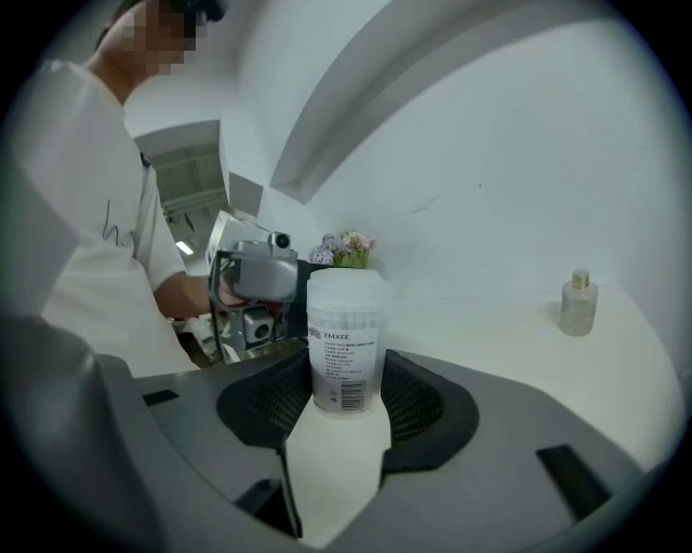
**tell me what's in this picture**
a wide-angle view from a gripper shows a white labelled container between its black jaws, with a small bottle on a white table, some flowers, and a person in a white t-shirt next to another device.

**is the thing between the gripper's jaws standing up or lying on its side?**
it's standing upright.

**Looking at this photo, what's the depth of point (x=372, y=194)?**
51.1 cm.

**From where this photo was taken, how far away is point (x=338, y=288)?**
7.9 cm.

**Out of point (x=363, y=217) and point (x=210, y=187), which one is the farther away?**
Point (x=210, y=187).

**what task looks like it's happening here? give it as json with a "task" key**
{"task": "gripping a white lidded container at a white table"}

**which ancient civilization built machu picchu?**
the inca

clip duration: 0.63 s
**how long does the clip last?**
the clip lasts 0.63 s.

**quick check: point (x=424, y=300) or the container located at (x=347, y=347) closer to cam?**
The container located at (x=347, y=347).

